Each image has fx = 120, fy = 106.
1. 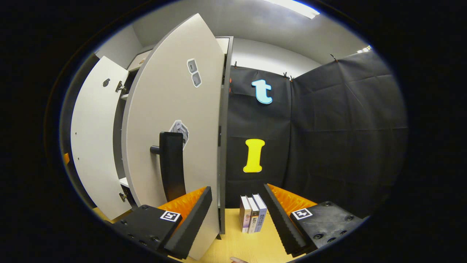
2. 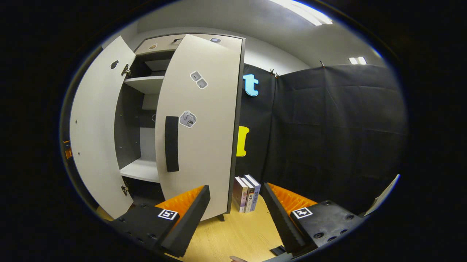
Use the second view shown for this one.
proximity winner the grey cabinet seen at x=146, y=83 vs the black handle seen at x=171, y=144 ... The black handle.
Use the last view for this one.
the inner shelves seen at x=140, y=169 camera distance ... 0.380 m.
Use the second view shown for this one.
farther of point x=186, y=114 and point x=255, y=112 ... Point x=255, y=112.
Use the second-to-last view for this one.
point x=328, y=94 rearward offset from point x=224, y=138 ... 0.290 m.
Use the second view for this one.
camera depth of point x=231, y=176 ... 0.430 m.
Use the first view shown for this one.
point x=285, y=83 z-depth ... 1.077 m.
